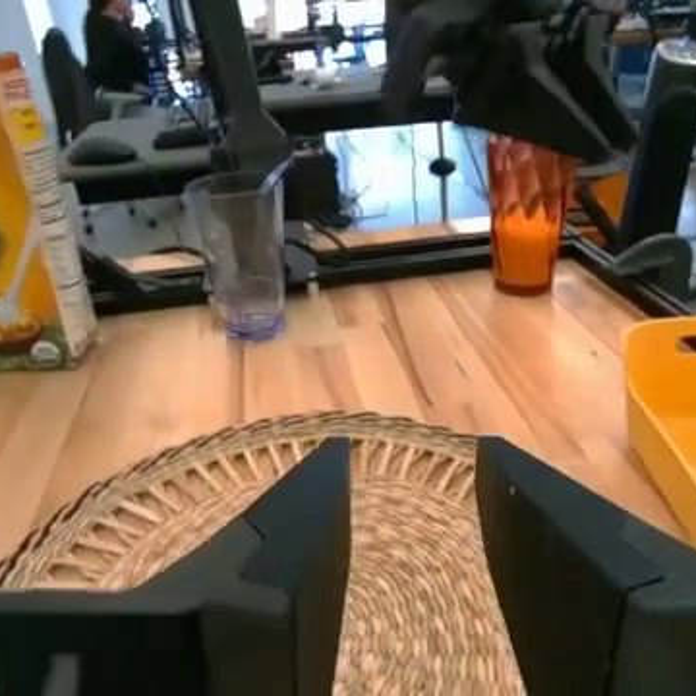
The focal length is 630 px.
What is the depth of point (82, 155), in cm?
104.2
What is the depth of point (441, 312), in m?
0.633
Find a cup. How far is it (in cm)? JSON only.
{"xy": [234, 202], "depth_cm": 53.8}
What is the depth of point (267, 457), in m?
0.437
